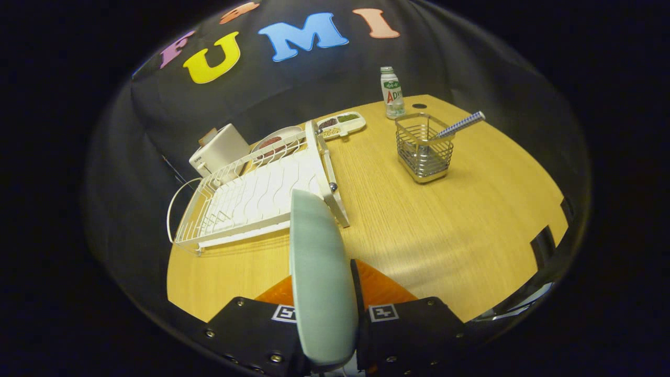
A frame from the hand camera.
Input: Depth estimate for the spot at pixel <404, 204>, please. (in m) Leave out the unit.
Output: 0.273
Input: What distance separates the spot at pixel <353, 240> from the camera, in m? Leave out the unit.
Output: 0.252
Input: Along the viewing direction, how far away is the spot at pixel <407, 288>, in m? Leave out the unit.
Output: 0.171
